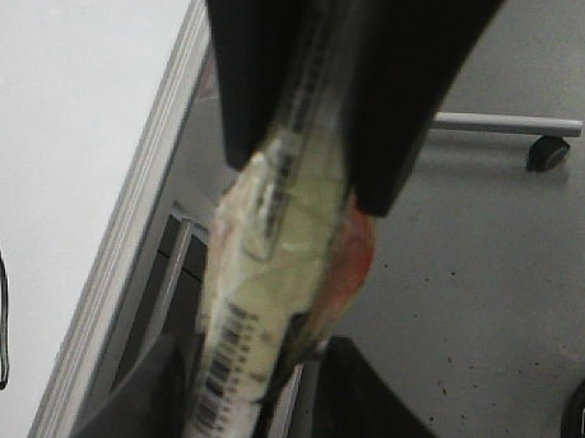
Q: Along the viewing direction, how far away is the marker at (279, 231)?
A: Approx. 9.1cm
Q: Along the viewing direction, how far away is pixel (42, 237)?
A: Approx. 28.3cm
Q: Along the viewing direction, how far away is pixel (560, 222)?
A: Approx. 108.7cm
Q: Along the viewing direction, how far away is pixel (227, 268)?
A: Approx. 9.7cm
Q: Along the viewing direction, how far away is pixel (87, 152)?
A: Approx. 30.0cm
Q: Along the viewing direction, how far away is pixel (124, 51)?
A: Approx. 31.7cm
